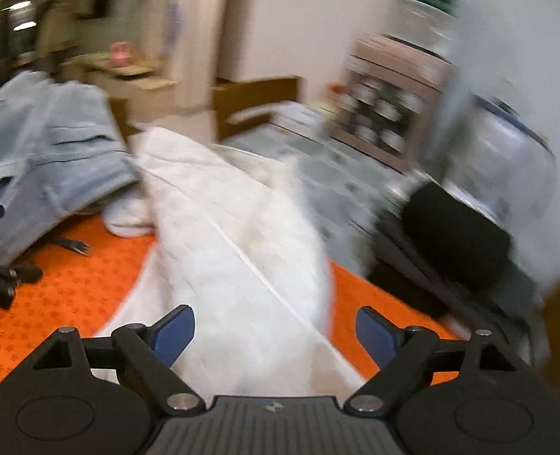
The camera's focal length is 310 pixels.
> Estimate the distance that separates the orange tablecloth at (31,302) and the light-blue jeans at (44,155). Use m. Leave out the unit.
0.216
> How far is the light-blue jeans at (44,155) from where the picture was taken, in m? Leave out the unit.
0.363
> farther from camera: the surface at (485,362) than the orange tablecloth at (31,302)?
no
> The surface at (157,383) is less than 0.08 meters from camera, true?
yes
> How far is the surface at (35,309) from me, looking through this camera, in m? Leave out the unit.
0.321
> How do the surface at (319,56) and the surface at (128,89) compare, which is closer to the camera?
surface at (319,56)
